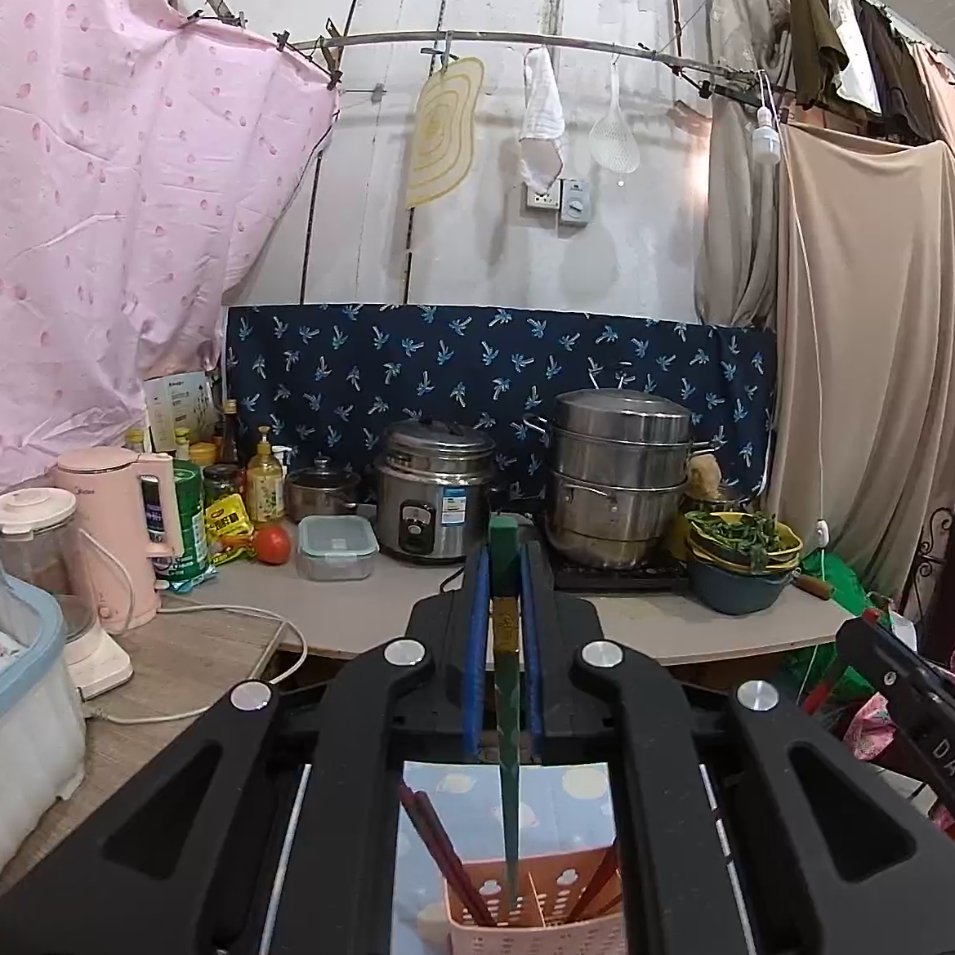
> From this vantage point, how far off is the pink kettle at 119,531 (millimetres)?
Maybe 523 millimetres.
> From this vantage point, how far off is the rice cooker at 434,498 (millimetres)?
Maybe 942 millimetres.
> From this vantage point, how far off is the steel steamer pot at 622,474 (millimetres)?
Maybe 880 millimetres.
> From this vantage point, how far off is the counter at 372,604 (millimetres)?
Maybe 797 millimetres.
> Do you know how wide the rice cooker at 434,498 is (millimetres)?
I'd put it at 221 millimetres.
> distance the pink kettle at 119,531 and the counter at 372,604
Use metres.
About 0.436 metres, straight-line.
